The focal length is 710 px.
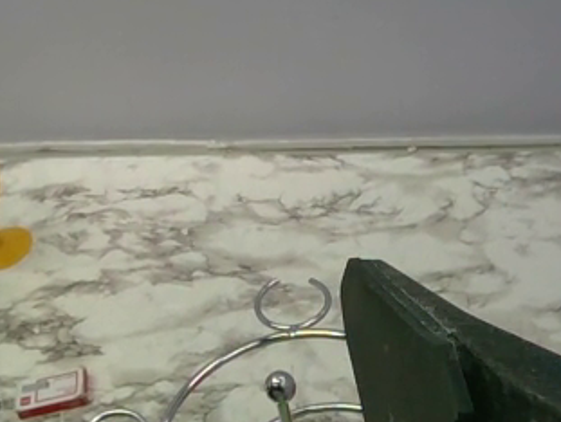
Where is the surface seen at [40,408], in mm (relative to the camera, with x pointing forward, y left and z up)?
(664, 230, -190)

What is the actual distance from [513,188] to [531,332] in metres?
0.199

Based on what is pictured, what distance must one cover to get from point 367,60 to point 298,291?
0.980ft

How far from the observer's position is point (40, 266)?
826mm

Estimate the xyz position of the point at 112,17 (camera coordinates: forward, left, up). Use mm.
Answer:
(866, 210, 243)

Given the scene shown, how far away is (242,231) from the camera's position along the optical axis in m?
0.829

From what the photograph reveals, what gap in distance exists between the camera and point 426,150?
2.926ft

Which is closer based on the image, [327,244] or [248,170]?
[327,244]

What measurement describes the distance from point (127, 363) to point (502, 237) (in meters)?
0.408

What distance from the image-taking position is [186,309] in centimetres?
75.1

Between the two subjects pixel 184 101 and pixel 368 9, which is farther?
pixel 184 101

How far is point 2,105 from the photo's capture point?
3.249 feet

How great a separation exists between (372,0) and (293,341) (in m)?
0.389

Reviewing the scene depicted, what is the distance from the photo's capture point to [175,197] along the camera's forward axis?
89.0 centimetres

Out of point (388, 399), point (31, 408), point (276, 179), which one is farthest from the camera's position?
point (276, 179)

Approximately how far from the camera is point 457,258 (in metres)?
0.756

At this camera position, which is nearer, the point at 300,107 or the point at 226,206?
the point at 226,206

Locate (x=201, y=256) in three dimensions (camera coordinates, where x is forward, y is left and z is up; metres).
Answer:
(0.807, 0.091, -0.052)

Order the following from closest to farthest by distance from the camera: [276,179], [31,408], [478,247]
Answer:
[31,408] < [478,247] < [276,179]

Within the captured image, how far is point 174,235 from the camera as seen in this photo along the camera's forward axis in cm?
83.8

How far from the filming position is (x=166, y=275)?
2.595ft

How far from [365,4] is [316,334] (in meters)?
0.375

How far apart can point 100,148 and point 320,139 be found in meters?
0.313
